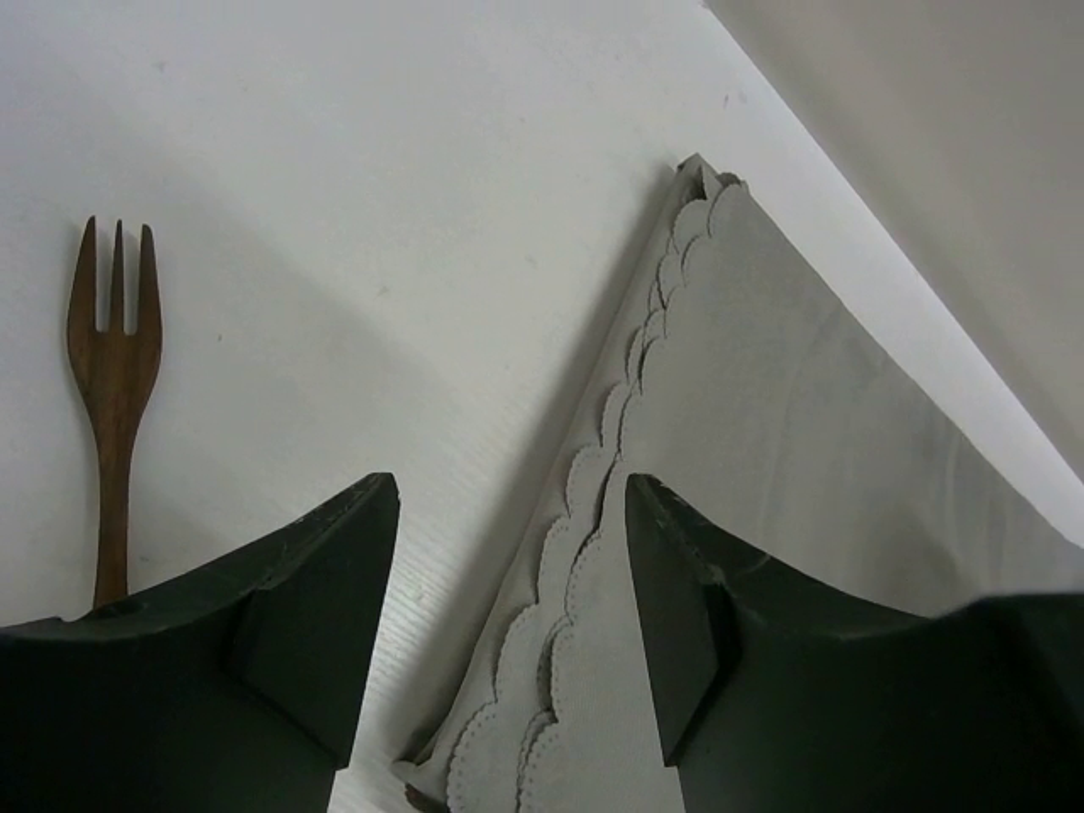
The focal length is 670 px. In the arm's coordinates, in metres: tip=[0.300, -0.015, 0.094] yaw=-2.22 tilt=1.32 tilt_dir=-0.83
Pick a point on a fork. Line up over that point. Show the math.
Fork: at (114, 363)
Going straight down, the gripper lands at: (376, 549)
Offset right in the image ≈ -0.084 m
Offset up in the image ≈ 0.044 m
Image right, in the arm's axes = (cos(yaw), sin(yaw)) = (cos(-2.22), sin(-2.22)) = (-0.605, -0.797)
Image up, in the arm's axes = (-sin(yaw), cos(yaw)) = (0.797, -0.605)
Move = offset right * image right + offset up * image up = -0.084 * (-0.605, -0.797) + 0.044 * (0.797, -0.605) = (0.086, 0.040) m
Target = tip + move = (0.300, -0.015) + (0.086, 0.040) = (0.386, 0.025) m
Distance to move = sqrt(0.086^2 + 0.040^2) = 0.095 m
Already lined up (within 0.02 m)? 0.095 >= 0.02, so no
